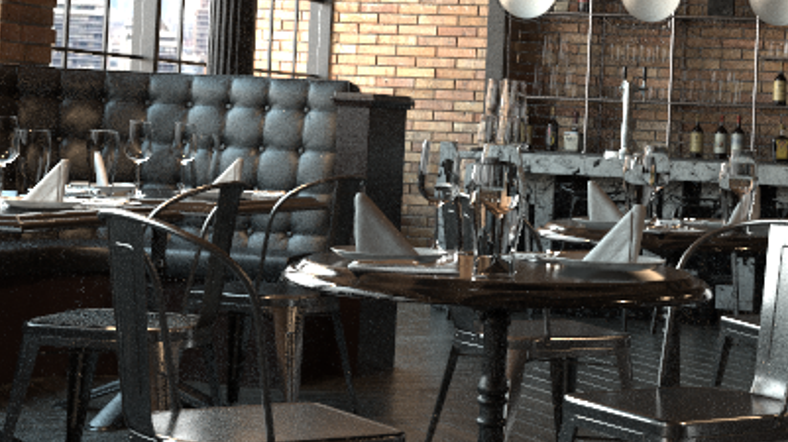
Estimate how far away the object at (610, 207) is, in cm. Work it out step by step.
Endpoints: (586, 205), (646, 205)
Physical span ≈ 17.7 cm
Span in the image = 646 − 586 = 60 px
Focal length ≈ 1740 px
Distance from the camera = focal length × physical span / span in the image = 1740 × 17.7 / 60 = 513.3 cm
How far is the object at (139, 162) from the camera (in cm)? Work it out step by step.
Endpoints: (136, 118), (135, 199)
Physical span ≈ 27.4 cm
Span in the image = √((136 − 135)² + (199 − 118)²) = 81 px
Distance from the camera = focal length × physical span / span in the image = 1740 × 27.4 / 81 = 588.6 cm
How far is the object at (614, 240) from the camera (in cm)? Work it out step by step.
Endpoints: (574, 258), (661, 258)
Physical span ≈ 17.7 cm
Span in the image = 661 − 574 = 87 px
Distance from the camera = focal length × physical span / span in the image = 1740 × 17.7 / 87 = 354.0 cm
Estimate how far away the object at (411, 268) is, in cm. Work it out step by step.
Endpoints: (346, 266), (461, 268)
Physical span ≈ 21.8 cm
Span in the image = √((461 − 346)² + (268 − 266)²) = 115 px
Distance from the camera = focal length × physical span / span in the image = 1740 × 21.8 / 115 = 329.8 cm
